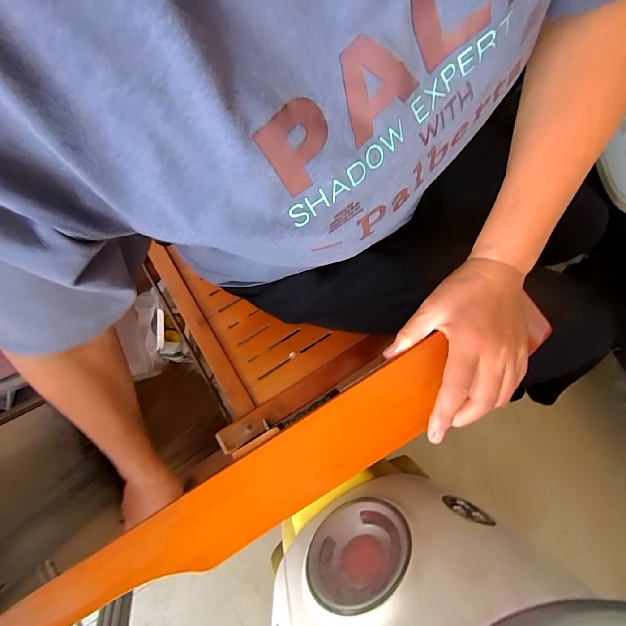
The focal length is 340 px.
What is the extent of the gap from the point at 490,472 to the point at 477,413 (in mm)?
570

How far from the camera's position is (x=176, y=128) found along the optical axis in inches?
6.15

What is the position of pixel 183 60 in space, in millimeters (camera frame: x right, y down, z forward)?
(-52, -101, 137)

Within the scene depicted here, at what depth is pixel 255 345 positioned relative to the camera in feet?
1.80

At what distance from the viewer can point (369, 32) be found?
0.17m

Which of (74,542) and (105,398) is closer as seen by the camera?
(105,398)

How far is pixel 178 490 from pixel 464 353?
0.42 meters

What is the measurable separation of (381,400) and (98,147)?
0.28 meters

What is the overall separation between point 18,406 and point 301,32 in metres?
0.74

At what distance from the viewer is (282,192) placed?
0.19 meters

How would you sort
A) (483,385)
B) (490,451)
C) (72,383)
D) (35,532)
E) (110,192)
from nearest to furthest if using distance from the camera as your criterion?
(110,192) < (483,385) < (72,383) < (35,532) < (490,451)

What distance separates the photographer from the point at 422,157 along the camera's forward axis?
22.0 cm

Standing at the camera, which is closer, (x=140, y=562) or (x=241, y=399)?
(x=140, y=562)

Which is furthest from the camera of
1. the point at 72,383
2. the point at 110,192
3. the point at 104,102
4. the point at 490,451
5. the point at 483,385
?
the point at 490,451

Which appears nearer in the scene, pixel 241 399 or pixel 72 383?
pixel 72 383

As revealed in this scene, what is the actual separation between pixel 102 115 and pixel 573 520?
1096 millimetres

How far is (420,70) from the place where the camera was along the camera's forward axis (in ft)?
0.63

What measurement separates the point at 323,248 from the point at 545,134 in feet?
0.69

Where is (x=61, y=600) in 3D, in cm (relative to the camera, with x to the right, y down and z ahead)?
(-21.5, 24.6, 28.1)

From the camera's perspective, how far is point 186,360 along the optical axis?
31.28 inches

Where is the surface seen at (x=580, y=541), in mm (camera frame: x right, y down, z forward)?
(603, 517, 761)

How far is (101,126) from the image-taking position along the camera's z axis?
151 millimetres

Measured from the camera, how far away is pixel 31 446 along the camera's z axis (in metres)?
0.46
